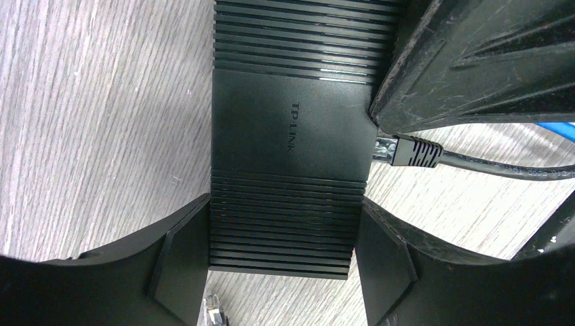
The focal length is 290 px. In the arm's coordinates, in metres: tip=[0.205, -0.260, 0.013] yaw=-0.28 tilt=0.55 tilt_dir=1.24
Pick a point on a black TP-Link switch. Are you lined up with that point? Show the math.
Black TP-Link switch: pixel (291, 136)
Where the gripper would land: (281, 199)
Error right in the image ≈ 0.004 m
Error up in the image ≈ 0.038 m
Image right, in the arm's axes = (cos(yaw), sin(yaw)) = (cos(-0.28), sin(-0.28)) = (0.961, -0.276)
Image up, in the arm's axes = (-sin(yaw), cos(yaw)) = (0.276, 0.961)
Move = error right × image right + error up × image up = 0.004 × (0.961, -0.276) + 0.038 × (0.276, 0.961) = (0.014, 0.035) m
New position = tip + move = (0.205, -0.260) + (0.014, 0.035) = (0.219, -0.225) m
Length of the move = √(0.014² + 0.035²) = 0.038 m
Lined up (within 0.02 m)? 0.038 ≥ 0.02, so no
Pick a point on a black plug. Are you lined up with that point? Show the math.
Black plug: pixel (407, 151)
Where the gripper would land: (281, 199)
Error right in the image ≈ 0.055 m
Error up in the image ≈ 0.029 m
Image right, in the arm's axes = (cos(yaw), sin(yaw)) = (cos(-0.28), sin(-0.28)) = (0.961, -0.276)
Image up, in the arm's axes = (-sin(yaw), cos(yaw)) = (0.276, 0.961)
Move = error right × image right + error up × image up = 0.055 × (0.961, -0.276) + 0.029 × (0.276, 0.961) = (0.061, 0.013) m
New position = tip + move = (0.205, -0.260) + (0.061, 0.013) = (0.266, -0.247) m
Length of the move = √(0.061² + 0.013²) = 0.062 m
Lined up (within 0.02 m)? 0.062 ≥ 0.02, so no
